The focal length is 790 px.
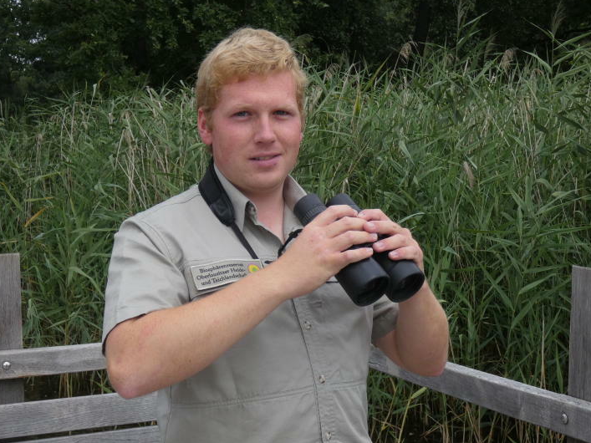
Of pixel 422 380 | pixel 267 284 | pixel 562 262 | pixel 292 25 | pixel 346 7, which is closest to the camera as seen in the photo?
pixel 267 284

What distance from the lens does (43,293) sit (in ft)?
13.2

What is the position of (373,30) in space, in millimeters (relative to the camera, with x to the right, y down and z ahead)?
(1692, -4159, 17221)

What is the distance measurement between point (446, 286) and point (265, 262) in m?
2.20

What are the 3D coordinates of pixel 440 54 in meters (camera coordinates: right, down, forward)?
(0.95, -1.09, 5.16)

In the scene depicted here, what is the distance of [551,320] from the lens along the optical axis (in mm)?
3273

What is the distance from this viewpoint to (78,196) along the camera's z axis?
4.31 meters

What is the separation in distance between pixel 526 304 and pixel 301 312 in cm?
212

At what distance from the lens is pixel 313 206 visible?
4.57ft

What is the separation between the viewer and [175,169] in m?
4.07

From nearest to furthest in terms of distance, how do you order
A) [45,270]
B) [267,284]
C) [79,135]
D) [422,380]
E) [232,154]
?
1. [267,284]
2. [232,154]
3. [422,380]
4. [45,270]
5. [79,135]

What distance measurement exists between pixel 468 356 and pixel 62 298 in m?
2.03

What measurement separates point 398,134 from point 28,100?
3491 millimetres

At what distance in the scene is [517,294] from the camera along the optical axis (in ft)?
10.2

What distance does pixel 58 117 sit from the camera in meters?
5.40

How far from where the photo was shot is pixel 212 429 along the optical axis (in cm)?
134

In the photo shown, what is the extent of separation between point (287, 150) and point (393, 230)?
284 millimetres

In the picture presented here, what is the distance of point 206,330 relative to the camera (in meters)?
1.18

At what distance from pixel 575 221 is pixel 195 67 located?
9.42 m

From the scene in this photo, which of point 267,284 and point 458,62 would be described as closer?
point 267,284

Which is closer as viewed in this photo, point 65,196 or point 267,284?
point 267,284

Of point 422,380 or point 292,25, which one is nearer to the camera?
point 422,380

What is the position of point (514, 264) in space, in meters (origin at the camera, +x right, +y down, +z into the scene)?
(0.90, 0.18, 3.25)
